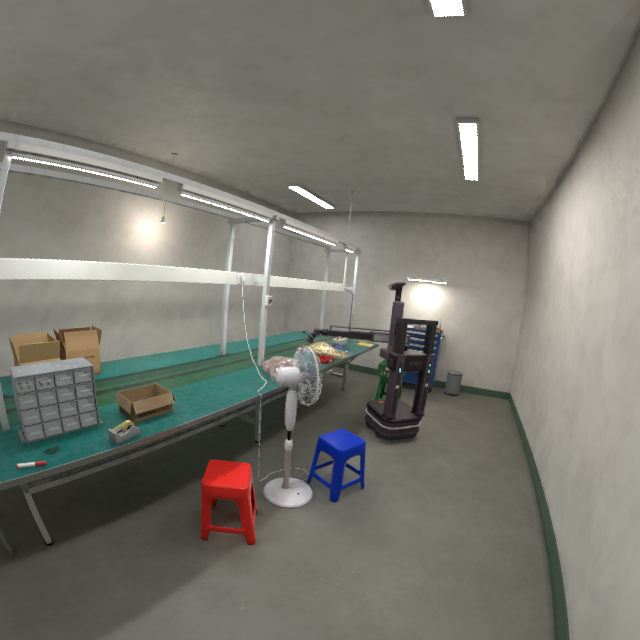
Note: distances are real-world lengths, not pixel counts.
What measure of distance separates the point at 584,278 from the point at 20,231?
4900 millimetres

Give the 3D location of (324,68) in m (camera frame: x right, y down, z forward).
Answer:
(0.029, -1.611, 1.495)

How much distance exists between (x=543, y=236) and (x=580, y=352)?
2125 millimetres

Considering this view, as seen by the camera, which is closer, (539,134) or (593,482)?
(593,482)

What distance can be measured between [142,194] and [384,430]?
2920 mm

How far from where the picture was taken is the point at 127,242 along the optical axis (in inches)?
117.11

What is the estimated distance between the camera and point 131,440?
1.090m

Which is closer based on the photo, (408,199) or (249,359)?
(249,359)

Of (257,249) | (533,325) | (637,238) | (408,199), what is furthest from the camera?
(257,249)

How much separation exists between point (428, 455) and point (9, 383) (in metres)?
3.440

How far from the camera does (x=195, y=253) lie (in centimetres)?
393.3

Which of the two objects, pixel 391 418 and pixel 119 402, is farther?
pixel 391 418

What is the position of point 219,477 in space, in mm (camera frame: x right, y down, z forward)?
(-540, 847, 1434)

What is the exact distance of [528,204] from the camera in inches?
126.80

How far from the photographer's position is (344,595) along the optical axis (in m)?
1.086

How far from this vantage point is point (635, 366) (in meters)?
0.900

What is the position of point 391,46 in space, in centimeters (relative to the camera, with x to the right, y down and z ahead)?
(40.3, -154.2, 120.2)

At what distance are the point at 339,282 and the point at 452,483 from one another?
404.5 cm

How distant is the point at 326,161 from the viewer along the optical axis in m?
3.142

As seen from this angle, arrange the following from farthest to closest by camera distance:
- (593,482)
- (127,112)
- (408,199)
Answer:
(408,199) > (127,112) > (593,482)

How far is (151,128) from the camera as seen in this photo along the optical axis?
7.341 ft

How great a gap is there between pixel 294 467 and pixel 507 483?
6.099 ft

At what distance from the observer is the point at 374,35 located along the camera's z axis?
113.0cm
